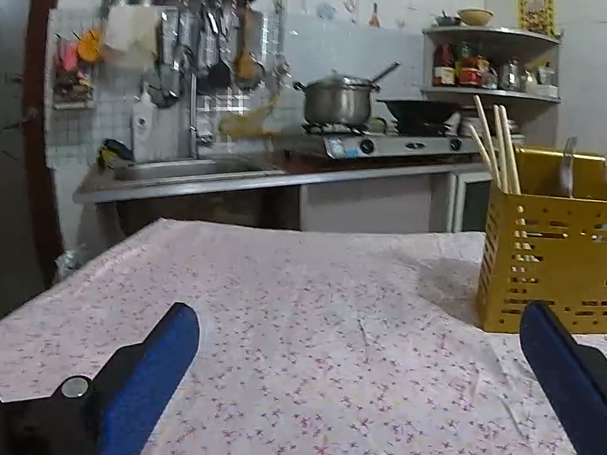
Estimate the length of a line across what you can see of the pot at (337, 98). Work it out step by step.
Real size ≈ 17.8 cm
Edge pixels: (347, 76), (356, 126)
Size in pixels = √((356 − 347)² + (126 − 76)²) = 51 px
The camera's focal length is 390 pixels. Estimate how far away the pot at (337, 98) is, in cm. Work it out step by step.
Distance from the camera = focal length × real size / size in pixels = 390 × 17.8 / 51 = 136.1 cm
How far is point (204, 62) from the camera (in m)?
1.293
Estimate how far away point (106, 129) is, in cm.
122.4
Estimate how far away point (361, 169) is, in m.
1.174
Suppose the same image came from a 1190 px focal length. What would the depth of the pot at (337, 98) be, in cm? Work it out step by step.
Distance from the camera = focal length × real size / size in pixels = 1190 × 17.8 / 51 = 415.3 cm
